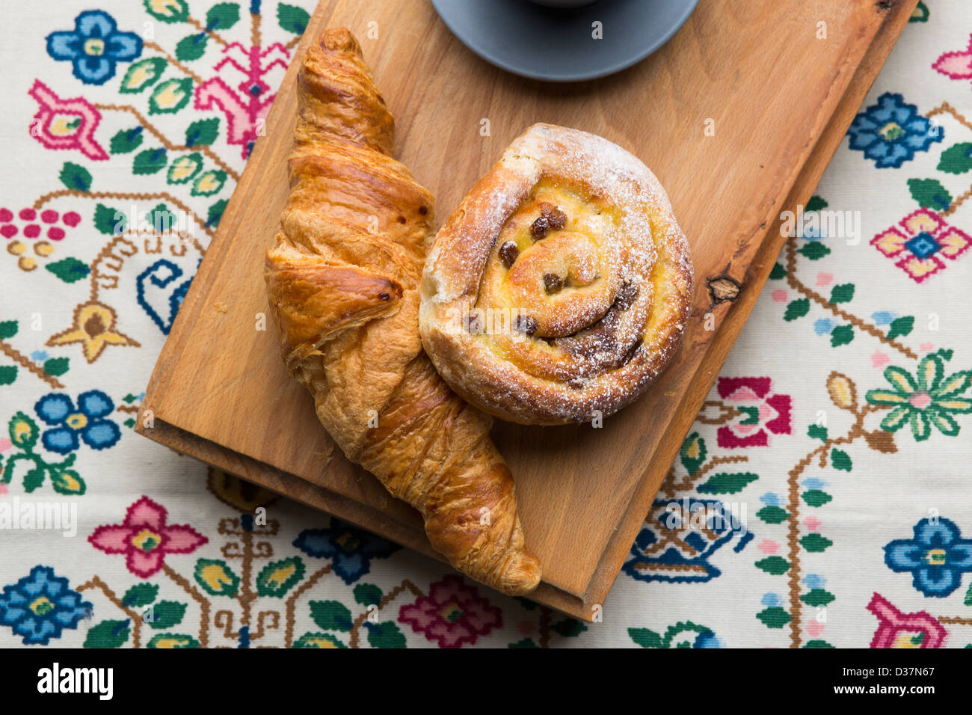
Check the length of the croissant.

roughly 19.0 centimeters

